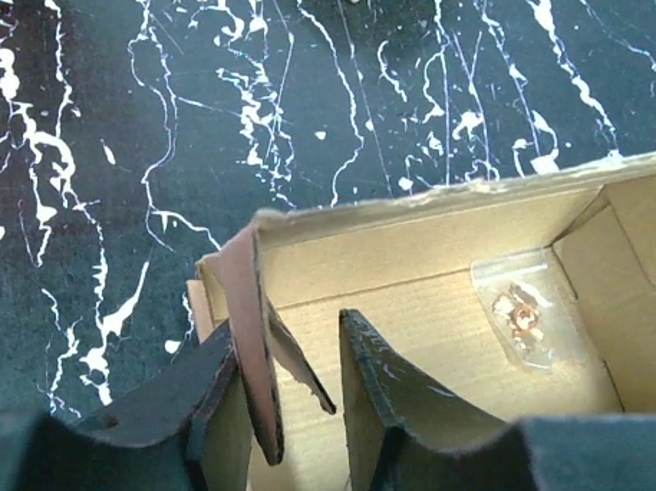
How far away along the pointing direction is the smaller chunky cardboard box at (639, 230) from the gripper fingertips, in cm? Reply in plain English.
The approach depth from the fingertips to the smaller chunky cardboard box at (639, 230) is about 6.6 centimetres.
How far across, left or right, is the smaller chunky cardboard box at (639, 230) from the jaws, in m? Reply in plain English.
Compared with the fingertips, the smaller chunky cardboard box at (639, 230) sits off to the side by 0.132 metres to the right.
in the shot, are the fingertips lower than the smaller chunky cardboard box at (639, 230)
Yes.
